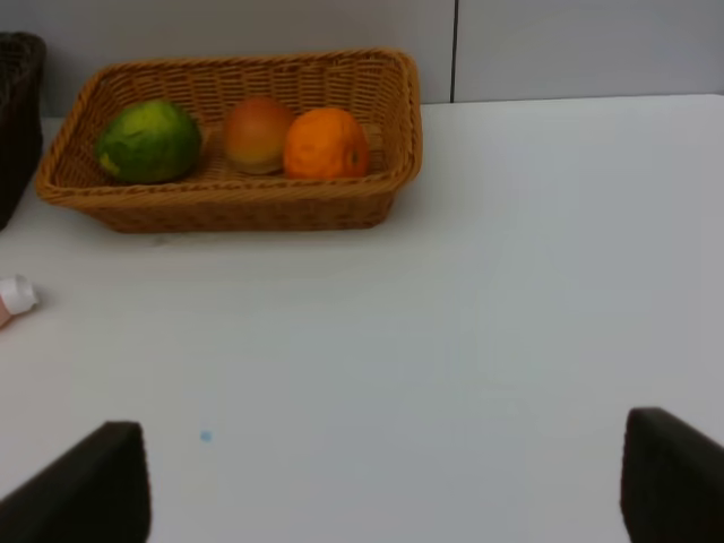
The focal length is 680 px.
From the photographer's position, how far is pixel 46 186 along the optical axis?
520 millimetres

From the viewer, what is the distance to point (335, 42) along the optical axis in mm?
657

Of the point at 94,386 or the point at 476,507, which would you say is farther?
the point at 94,386

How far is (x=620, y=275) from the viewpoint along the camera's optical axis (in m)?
0.525

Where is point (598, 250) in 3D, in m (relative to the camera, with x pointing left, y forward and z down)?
(-0.190, 0.545, -0.021)

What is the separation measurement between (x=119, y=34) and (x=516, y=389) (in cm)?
49.4

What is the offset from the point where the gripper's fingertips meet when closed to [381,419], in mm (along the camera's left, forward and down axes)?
(-10, 323, 62)

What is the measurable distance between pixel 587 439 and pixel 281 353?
8.31 inches

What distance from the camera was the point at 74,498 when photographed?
9.4 centimetres

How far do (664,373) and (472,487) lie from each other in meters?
0.158

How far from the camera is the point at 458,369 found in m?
0.468

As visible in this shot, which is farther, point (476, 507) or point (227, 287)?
point (227, 287)

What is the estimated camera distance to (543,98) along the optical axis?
701 mm

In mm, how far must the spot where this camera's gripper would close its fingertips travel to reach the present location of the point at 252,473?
321

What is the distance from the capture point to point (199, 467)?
424mm

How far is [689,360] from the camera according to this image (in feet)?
1.526

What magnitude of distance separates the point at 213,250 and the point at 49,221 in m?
0.156

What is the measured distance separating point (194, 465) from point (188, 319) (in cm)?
12.4

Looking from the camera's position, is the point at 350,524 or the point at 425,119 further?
the point at 425,119

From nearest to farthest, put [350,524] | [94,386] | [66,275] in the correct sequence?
[350,524] < [94,386] < [66,275]

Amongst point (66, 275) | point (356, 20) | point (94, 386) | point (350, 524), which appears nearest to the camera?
point (350, 524)

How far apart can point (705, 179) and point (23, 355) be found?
572 mm

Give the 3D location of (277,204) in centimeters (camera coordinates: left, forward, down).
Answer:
(6.4, 53.6, -5.7)

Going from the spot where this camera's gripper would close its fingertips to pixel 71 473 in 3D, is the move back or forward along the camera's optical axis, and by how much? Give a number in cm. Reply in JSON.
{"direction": "back", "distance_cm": 2.3}

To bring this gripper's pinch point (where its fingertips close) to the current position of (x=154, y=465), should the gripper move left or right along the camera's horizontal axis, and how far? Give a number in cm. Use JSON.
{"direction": "left", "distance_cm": 13.2}

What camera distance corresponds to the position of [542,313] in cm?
50.0

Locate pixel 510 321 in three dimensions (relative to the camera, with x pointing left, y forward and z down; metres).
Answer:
(-0.110, 0.497, 0.033)
